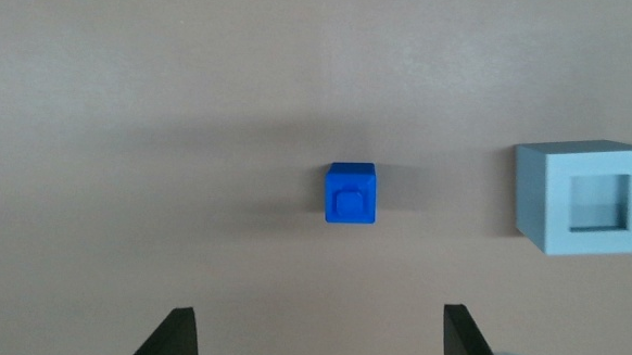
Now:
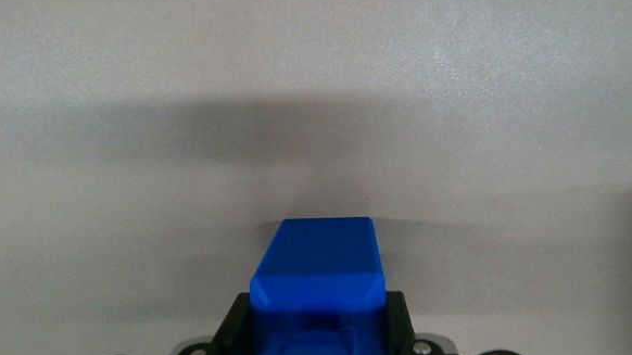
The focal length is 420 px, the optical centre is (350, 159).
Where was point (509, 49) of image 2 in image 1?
[436, 86]
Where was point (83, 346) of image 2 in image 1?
[237, 223]
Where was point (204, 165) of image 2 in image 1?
[298, 137]
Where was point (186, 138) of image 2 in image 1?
[291, 124]
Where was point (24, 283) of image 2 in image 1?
[212, 192]
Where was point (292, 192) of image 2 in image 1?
[338, 150]
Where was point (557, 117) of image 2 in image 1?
[459, 116]
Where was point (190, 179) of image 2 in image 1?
[292, 143]
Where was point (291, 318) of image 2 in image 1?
[343, 186]
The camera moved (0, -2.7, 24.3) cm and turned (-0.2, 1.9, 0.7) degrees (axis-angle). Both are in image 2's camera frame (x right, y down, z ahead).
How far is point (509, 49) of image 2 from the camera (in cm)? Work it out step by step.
Same point in image 1: (436, 86)
Lens distortion: small
With the camera's turn undone = (436, 86) rotated by (0.2, -1.9, -0.7) degrees = (421, 84)
Disparity in x = 421 − 509 = -88 px
Pixels from centre = 421 − 350 = 71 px
Depth = (focal length × move right − pixels from centre × move ahead) ÷ disparity = (420 × 0 − 71 × 24.3) ÷ (-88) = (0 − 1725.3) ÷ (-88) = -1725.3 ÷ (-88) = 19.6 cm
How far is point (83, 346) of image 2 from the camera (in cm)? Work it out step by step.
Same point in image 1: (237, 223)
Lens distortion: small
With the camera's turn undone = (237, 223) rotated by (0.2, -1.9, -0.7) degrees = (223, 224)
Disparity in x = 223 − 83 = 140 px
Pixels from centre = 223 − 350 = -127 px
Depth = (focal length × move right − pixels from centre × move ahead) ÷ disparity = (420 × 0 − (-127) × 24.3) ÷ 140 = (0 − (-3086.1)) ÷ 140 = 3086.1 ÷ 140 = 22.0 cm
